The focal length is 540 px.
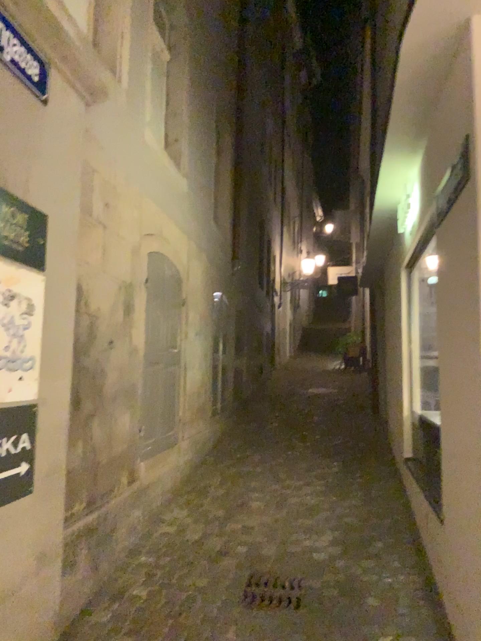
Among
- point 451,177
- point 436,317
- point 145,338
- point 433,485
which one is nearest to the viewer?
point 451,177

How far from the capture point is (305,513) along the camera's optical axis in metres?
4.61

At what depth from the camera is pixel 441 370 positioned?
111 inches

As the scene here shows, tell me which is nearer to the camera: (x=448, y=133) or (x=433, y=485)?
(x=448, y=133)

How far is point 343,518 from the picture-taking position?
14.6 feet

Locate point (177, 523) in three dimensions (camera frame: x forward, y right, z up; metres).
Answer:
(4.32, -0.50, -1.69)

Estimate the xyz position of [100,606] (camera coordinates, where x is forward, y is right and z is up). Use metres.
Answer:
(3.12, -0.81, -1.70)

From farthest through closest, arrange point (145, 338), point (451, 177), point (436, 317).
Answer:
1. point (145, 338)
2. point (436, 317)
3. point (451, 177)

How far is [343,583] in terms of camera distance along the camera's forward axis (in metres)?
3.42

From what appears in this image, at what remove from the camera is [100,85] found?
3.08m

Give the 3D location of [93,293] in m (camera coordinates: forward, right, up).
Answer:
(3.31, -0.90, 0.13)

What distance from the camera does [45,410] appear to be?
257cm

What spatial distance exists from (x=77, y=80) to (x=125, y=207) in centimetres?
123

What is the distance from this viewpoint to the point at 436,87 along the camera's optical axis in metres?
2.77

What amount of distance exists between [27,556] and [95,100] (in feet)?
7.93

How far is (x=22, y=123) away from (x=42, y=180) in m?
0.28

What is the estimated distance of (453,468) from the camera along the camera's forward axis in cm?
265

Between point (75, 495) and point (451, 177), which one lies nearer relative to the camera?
point (451, 177)

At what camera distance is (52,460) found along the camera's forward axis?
8.72 ft

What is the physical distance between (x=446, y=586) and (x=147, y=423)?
2663 mm

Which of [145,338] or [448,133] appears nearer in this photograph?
[448,133]

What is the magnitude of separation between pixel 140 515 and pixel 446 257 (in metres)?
3.07

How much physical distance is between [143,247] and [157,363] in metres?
1.09
